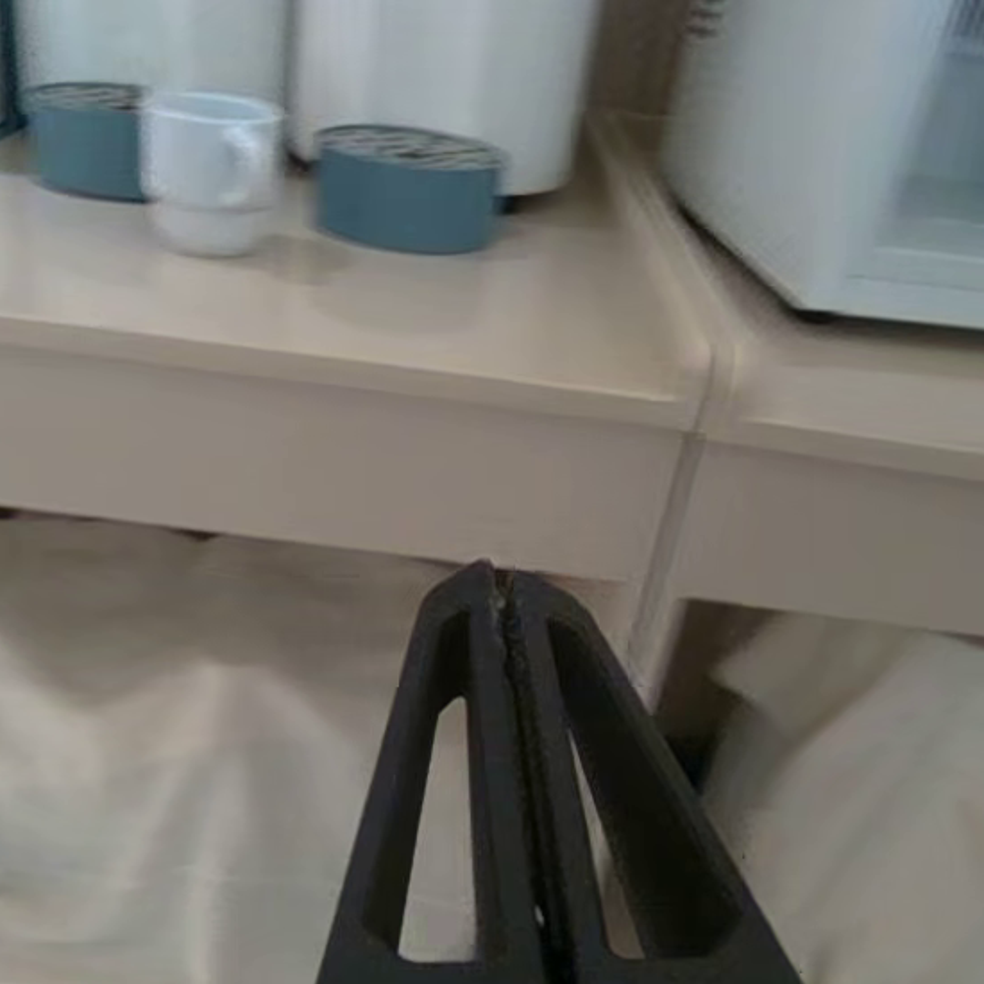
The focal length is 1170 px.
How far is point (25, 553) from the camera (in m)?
0.887
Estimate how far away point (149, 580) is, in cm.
89.8
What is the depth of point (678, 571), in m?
0.615
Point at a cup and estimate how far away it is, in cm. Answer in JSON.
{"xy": [212, 131], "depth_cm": 60.7}
